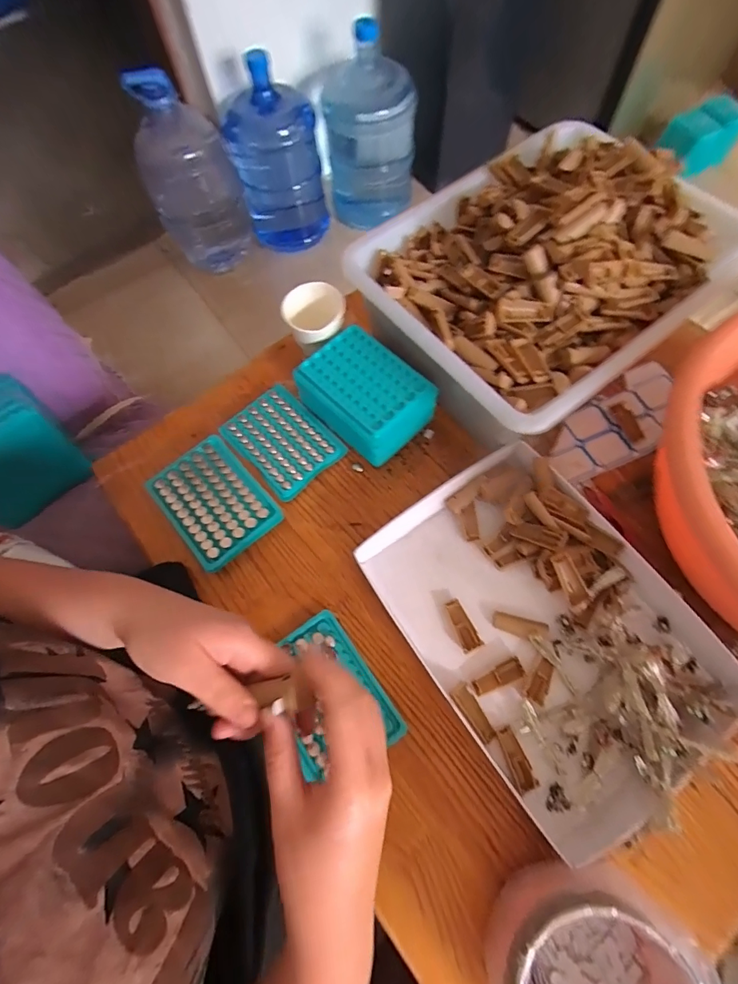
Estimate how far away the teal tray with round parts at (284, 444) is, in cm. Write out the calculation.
Edge pixels: (248, 405), (315, 478)
Physical span ≈ 11.5 cm
Span in the image = √((315 - 248)² + (478 - 405)²) = 99 px
Focal length ≈ 430 px
Depth = focal length × physical span / span in the image = 430 × 11.5 / 99 = 49.9 cm
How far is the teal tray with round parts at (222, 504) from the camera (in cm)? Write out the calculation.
Edge pixels: (179, 457), (249, 547)
Physical span ≈ 12.4 cm
Span in the image = √((249 - 179)² + (547 - 457)²) = 114 px
Depth = focal length × physical span / span in the image = 430 × 12.4 / 114 = 46.8 cm
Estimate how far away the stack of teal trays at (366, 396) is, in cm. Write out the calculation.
Edge pixels: (319, 348), (415, 436)
Physical span ≈ 14.7 cm
Span in the image = √((415 - 319)² + (436 - 348)²) = 130 px
Depth = focal length × physical span / span in the image = 430 × 14.7 / 130 = 48.6 cm
